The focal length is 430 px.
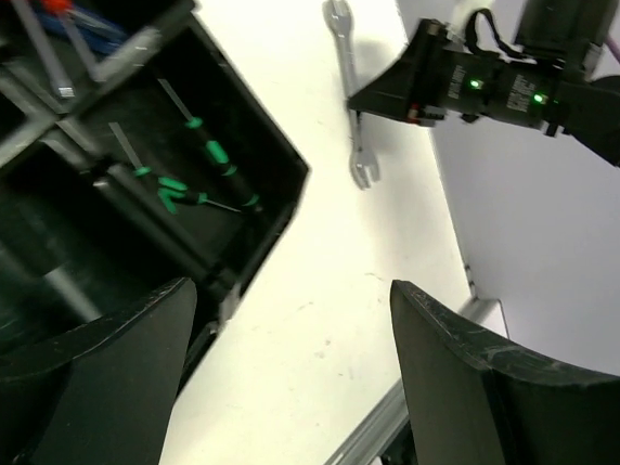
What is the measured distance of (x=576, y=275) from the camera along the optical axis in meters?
0.647

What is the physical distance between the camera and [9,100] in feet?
0.627

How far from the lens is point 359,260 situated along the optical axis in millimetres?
493

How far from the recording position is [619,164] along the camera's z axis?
1.131 ft

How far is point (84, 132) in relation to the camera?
21.7cm

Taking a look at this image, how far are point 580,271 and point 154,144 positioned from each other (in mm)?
628

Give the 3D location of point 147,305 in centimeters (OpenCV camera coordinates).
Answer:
(-4.4, 2.0, 11.4)

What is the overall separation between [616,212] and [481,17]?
326 millimetres

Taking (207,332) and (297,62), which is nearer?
(207,332)

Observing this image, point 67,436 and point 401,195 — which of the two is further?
point 401,195

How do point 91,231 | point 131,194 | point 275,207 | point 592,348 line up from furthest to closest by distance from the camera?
point 592,348 > point 275,207 > point 91,231 > point 131,194

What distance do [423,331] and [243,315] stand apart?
0.924 feet

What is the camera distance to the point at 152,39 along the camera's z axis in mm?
242

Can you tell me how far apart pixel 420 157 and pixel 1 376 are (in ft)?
1.972

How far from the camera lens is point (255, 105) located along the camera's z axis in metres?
0.302

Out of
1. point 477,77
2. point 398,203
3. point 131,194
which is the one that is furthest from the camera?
point 398,203

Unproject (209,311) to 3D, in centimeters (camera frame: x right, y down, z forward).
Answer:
(-6.7, 5.3, 28.5)

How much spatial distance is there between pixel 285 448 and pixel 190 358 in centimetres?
16.6

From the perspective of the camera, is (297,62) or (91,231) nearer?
(91,231)

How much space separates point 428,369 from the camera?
10.3 cm

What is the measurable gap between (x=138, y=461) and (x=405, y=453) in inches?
19.06

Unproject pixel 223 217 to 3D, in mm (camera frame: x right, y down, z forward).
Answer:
(-74, -13, 364)

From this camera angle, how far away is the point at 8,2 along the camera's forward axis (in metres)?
0.217
